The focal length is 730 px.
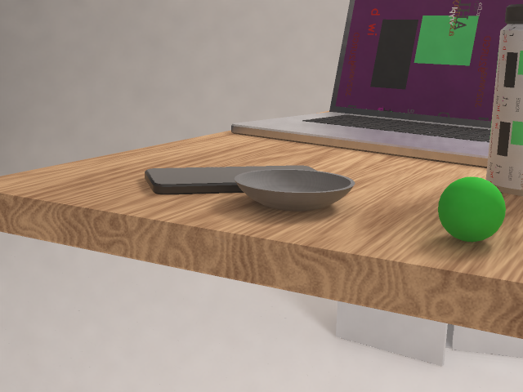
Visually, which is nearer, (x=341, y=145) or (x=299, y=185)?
(x=299, y=185)

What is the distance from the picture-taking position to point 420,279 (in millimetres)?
397

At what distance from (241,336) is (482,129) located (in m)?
1.236

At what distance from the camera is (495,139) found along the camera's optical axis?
0.593m

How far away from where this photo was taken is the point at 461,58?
37.96 inches

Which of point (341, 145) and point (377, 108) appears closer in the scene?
point (341, 145)

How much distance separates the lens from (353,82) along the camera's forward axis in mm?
1058

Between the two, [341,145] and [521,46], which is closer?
[521,46]

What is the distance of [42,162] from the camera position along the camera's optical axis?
152.93 inches

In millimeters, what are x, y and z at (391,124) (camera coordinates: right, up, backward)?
(166, 92, -935)

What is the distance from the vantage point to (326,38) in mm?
3439

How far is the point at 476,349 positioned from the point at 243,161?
56.61 inches

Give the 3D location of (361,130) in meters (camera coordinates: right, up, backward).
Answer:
(0.120, 0.079, -0.874)

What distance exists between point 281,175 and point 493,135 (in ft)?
0.593

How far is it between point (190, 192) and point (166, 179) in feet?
0.088

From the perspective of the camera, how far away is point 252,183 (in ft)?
1.796

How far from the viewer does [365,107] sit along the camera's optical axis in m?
1.042

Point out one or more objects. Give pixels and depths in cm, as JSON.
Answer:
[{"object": "laptop", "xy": [408, 82], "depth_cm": 100.6}, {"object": "bowl", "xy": [294, 184], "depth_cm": 56.1}]
